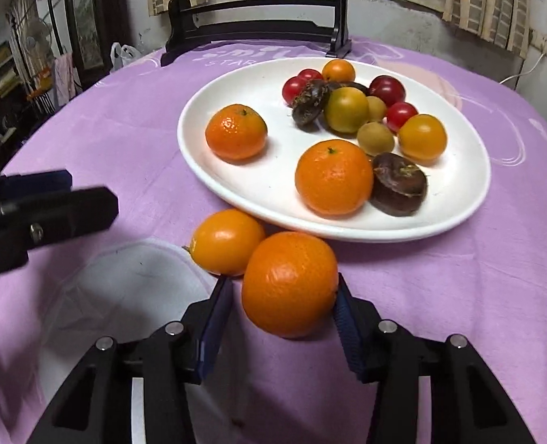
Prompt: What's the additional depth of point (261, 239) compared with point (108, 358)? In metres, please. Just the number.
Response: 0.065

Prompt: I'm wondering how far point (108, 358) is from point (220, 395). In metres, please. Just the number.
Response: 0.060

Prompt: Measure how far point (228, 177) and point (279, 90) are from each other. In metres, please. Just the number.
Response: 0.145

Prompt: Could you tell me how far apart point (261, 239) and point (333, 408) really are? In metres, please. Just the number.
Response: 0.090

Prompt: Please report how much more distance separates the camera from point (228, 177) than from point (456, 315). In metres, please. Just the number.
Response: 0.058

